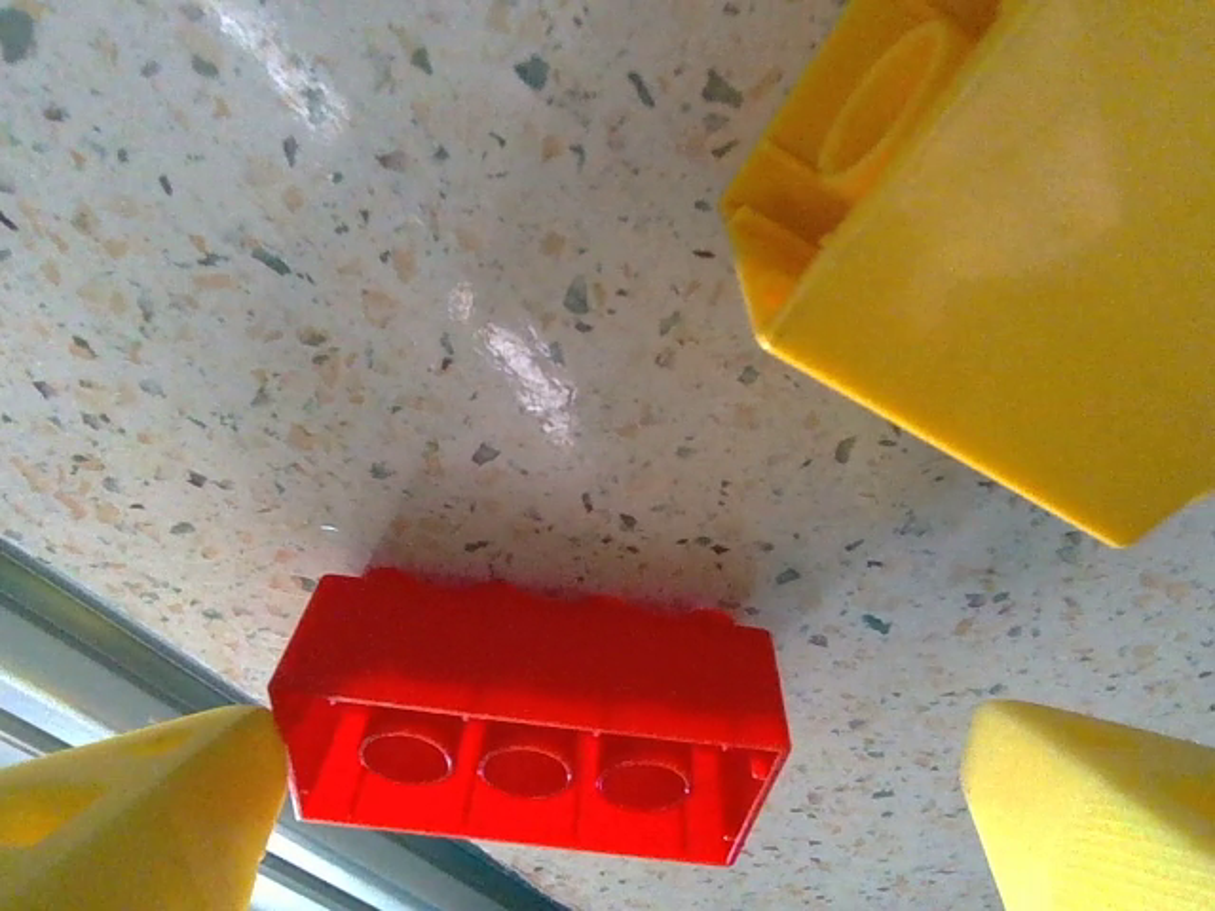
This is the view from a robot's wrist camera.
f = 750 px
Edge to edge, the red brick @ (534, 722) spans 3.6cm.
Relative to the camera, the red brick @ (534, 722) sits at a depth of 8.8cm.
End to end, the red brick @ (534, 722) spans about 6.3cm.
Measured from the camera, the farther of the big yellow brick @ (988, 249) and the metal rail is the metal rail.
